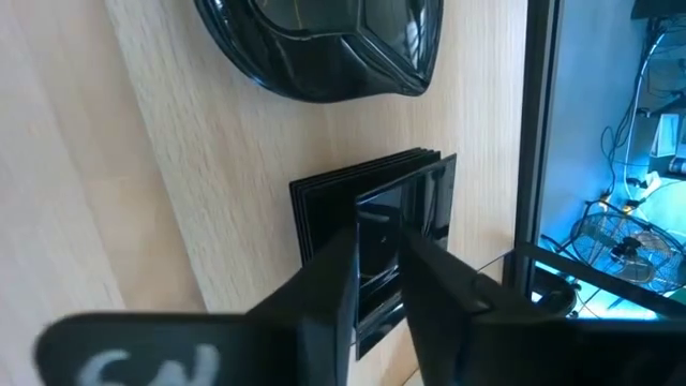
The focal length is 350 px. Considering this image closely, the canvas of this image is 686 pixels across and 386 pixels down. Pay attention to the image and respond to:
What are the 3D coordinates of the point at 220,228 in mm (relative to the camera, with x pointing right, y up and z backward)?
(-44, -13, -127)

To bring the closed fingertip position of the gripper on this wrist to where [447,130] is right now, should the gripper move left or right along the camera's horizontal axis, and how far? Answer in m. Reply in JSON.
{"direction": "right", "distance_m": 0.045}

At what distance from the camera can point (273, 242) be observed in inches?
5.45

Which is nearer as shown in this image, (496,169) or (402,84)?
(402,84)

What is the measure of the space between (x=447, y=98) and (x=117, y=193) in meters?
0.160

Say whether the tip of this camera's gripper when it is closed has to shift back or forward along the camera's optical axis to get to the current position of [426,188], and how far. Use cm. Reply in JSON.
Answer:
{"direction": "forward", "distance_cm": 3.4}

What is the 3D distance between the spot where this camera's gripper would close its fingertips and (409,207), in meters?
0.039

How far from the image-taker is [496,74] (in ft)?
0.644

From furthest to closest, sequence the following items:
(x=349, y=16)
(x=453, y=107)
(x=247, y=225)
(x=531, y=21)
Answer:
(x=531, y=21)
(x=453, y=107)
(x=247, y=225)
(x=349, y=16)

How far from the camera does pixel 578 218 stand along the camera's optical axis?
2.102m

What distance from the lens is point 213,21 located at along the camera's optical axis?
0.094m

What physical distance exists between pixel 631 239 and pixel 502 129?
2.559 meters

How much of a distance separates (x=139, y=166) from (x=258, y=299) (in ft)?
0.251

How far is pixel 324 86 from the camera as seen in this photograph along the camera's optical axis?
10.8 centimetres

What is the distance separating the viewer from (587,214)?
7.215ft

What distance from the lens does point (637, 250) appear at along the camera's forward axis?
206.6 centimetres

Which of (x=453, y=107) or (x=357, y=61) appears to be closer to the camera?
(x=357, y=61)

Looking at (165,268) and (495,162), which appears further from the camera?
(495,162)

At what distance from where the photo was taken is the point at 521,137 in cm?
26.5

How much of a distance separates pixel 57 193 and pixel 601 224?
268.6 cm

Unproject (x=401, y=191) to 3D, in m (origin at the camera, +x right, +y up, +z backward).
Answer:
(0.024, 0.001, -0.137)

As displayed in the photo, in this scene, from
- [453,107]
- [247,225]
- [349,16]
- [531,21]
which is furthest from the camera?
[531,21]

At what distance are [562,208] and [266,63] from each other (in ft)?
7.471

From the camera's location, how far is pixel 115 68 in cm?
13.7

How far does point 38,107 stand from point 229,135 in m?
0.074

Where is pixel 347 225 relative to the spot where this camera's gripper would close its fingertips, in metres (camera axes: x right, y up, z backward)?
(-0.008, 0.006, -0.019)

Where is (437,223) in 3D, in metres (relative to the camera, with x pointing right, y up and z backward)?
(0.042, -0.013, -0.153)
